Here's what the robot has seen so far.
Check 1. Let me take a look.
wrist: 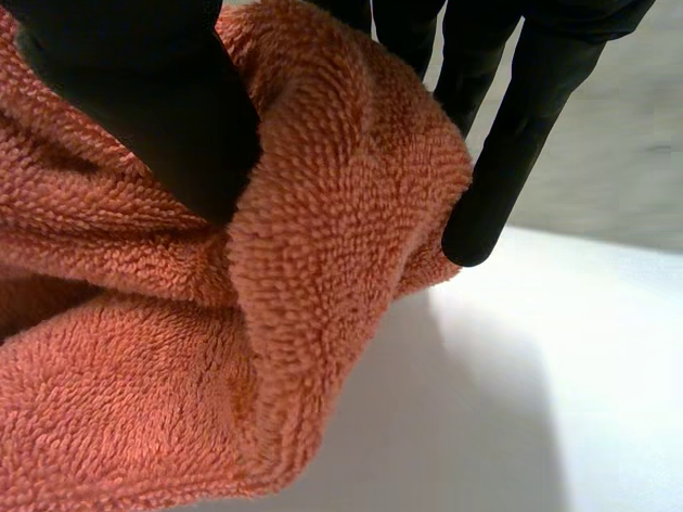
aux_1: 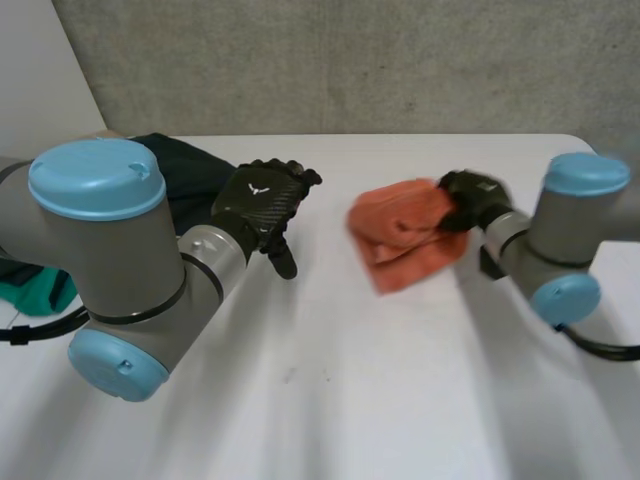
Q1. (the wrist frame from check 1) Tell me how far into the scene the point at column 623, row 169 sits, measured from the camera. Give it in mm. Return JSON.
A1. {"result_mm": 463}

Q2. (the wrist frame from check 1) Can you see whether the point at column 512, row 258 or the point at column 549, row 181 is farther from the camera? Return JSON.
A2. {"result": "point at column 549, row 181"}

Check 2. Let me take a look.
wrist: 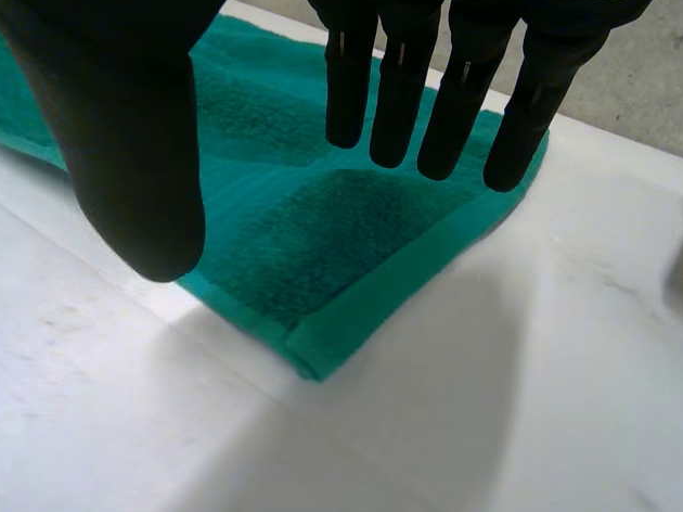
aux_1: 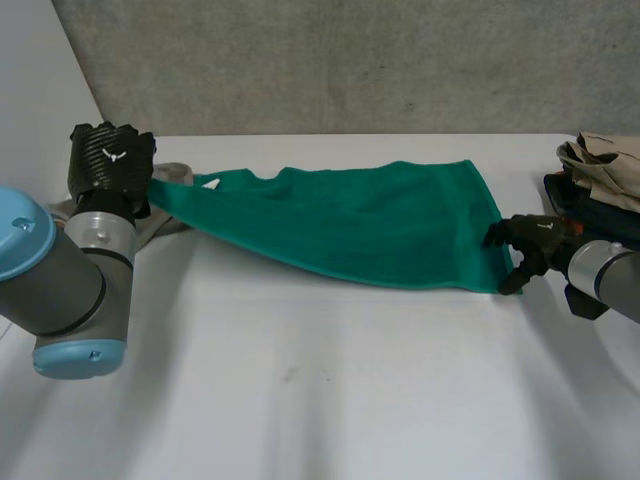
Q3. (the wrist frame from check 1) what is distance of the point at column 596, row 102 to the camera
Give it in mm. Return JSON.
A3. {"result_mm": 454}

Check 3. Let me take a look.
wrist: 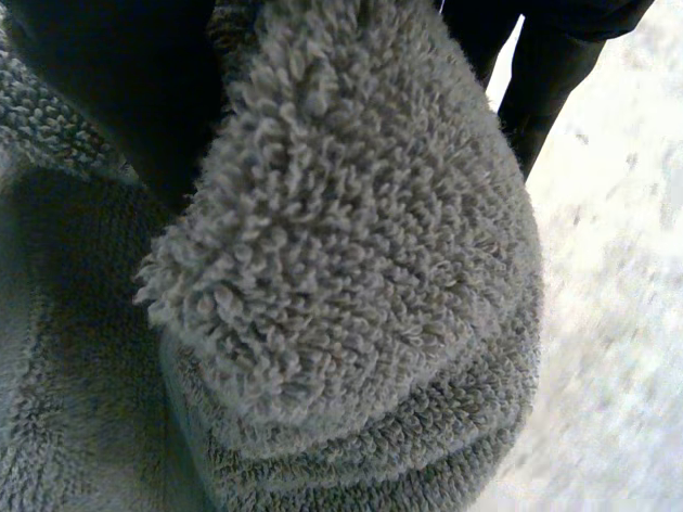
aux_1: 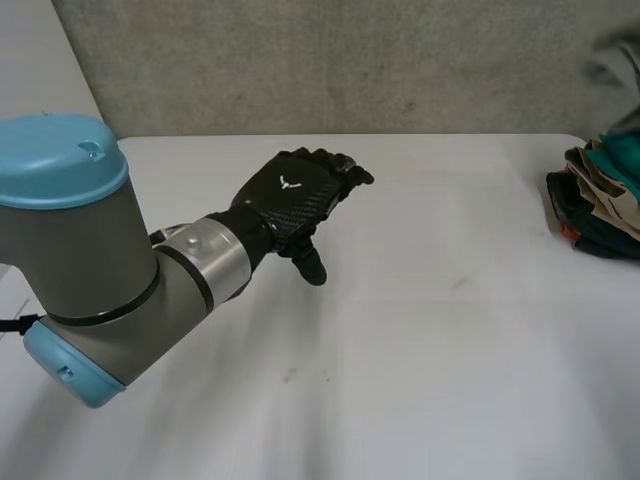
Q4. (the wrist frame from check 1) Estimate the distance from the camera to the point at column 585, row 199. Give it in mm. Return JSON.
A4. {"result_mm": 483}

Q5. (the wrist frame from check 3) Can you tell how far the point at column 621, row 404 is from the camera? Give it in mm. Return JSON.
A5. {"result_mm": 462}

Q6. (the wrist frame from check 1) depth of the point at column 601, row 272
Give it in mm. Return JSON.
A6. {"result_mm": 365}

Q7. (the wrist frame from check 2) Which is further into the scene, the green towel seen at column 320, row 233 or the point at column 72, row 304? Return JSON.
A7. {"result": "green towel seen at column 320, row 233"}

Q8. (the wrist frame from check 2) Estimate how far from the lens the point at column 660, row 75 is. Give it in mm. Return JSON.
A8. {"result_mm": 465}

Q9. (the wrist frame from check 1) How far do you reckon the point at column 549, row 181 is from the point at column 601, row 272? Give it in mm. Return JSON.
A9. {"result_mm": 161}

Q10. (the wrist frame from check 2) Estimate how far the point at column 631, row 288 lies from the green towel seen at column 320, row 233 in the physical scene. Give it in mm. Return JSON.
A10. {"result_mm": 158}

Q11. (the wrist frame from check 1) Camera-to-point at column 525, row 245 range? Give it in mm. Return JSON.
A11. {"result_mm": 427}

